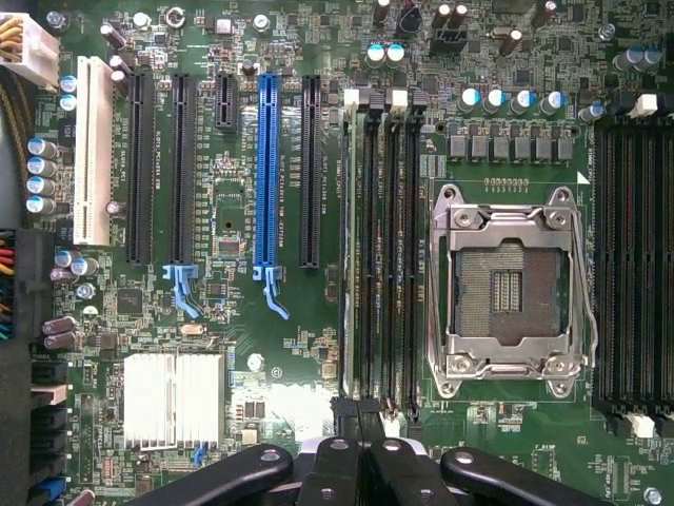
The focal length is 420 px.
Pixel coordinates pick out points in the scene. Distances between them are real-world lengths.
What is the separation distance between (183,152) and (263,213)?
0.160 ft

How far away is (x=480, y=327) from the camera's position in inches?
7.89

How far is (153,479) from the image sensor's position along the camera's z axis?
7.88 inches

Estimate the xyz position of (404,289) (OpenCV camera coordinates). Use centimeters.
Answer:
(3.3, 1.5, 20.2)

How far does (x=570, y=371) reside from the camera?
0.20 metres

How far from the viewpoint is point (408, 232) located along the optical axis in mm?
202

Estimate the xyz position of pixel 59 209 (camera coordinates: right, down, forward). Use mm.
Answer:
(-135, -24, 201)

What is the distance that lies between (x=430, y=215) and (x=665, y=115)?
0.12 meters

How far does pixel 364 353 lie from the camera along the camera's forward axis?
0.20m

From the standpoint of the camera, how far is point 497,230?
197mm

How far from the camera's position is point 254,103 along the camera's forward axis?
0.20 meters

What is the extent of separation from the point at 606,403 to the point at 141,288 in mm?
232

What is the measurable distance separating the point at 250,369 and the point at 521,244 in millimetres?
145

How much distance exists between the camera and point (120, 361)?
0.660ft

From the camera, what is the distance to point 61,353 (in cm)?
20.1

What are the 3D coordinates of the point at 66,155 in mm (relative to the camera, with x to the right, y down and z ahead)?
(-132, -50, 201)

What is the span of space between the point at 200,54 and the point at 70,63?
0.07m

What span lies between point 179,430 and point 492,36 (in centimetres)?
24.4
